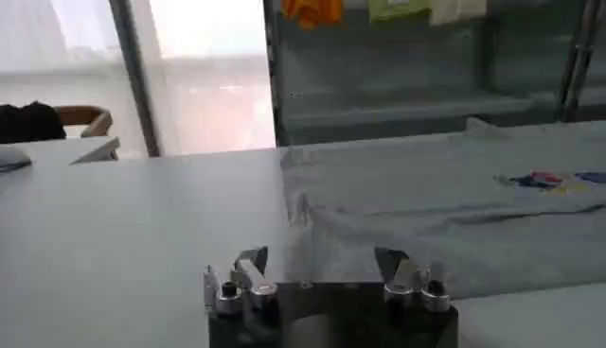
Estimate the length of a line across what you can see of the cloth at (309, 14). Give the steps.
Actual size ≈ 17.6 cm
Opposite edges: (284, 14), (342, 14)
Size in pixels = 342 − 284 = 58 px
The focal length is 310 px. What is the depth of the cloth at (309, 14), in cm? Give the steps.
Distance from the camera = focal length × actual size ÷ size in pixels = 310 × 17.6 ÷ 58 = 94.1 cm
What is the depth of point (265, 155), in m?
0.515
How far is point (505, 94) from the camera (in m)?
1.229
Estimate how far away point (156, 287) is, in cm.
24.0
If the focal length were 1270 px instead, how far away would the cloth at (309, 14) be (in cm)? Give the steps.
Distance from the camera = focal length × actual size ÷ size in pixels = 1270 × 17.6 ÷ 58 = 385.4 cm
